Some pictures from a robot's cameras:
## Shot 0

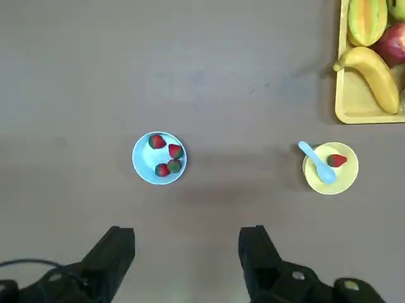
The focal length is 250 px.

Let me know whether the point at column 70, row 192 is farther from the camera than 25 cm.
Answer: yes
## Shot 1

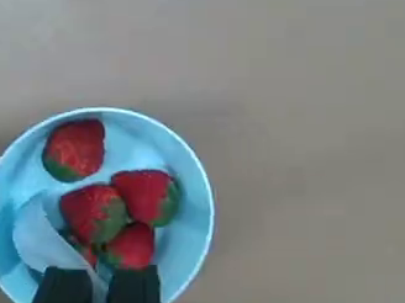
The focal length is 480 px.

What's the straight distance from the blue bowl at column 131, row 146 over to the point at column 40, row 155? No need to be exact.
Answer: From the blue bowl at column 131, row 146 to the point at column 40, row 155 it is 5 cm.
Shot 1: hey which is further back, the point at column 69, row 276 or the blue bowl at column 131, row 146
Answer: From the camera's viewpoint, the farther of the point at column 69, row 276 and the blue bowl at column 131, row 146 is the blue bowl at column 131, row 146.
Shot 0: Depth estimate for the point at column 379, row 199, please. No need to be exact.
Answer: The point at column 379, row 199 sits 60 cm from the camera.
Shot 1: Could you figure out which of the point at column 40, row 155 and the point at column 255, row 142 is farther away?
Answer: Depth comparison of the point at column 40, row 155 and the point at column 255, row 142: the farther is the point at column 255, row 142.
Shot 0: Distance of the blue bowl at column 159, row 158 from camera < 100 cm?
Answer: yes
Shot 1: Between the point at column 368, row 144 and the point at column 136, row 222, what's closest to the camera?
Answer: Between the point at column 136, row 222 and the point at column 368, row 144, the nearer to the camera turns out to be the point at column 136, row 222.
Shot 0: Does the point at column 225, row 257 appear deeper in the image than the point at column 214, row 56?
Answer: yes
